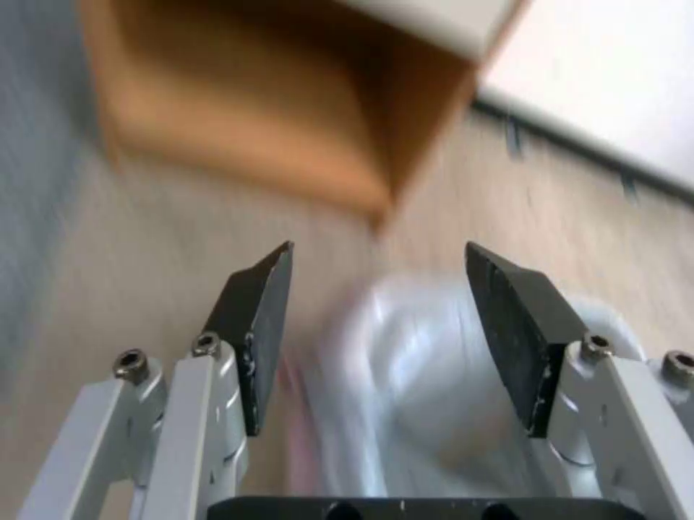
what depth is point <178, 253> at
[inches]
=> Somewhere near 18.7 in.
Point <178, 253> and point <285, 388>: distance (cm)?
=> I'd say 19.7 cm.
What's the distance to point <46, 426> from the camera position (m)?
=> 0.353 m or so.
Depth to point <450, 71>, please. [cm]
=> The camera is 44.3 cm from point <450, 71>.
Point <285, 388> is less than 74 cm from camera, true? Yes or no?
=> Yes.
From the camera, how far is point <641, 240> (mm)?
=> 856 mm.
